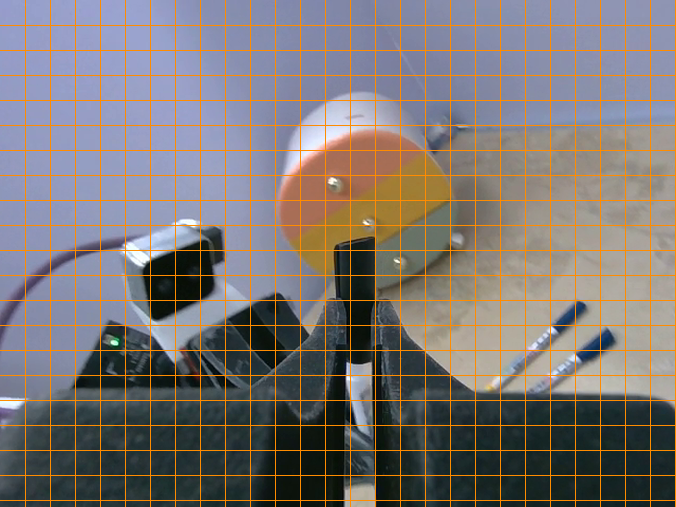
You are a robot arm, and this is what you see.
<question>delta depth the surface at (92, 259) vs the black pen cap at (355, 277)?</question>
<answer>534 mm.</answer>
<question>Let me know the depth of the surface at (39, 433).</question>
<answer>34 mm.</answer>
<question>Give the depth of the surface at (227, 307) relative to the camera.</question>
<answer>273 mm.</answer>
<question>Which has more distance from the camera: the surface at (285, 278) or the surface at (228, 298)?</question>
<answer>The surface at (285, 278).</answer>
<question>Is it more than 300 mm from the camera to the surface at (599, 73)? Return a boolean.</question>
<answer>True</answer>
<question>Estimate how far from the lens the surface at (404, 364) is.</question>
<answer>89 mm.</answer>
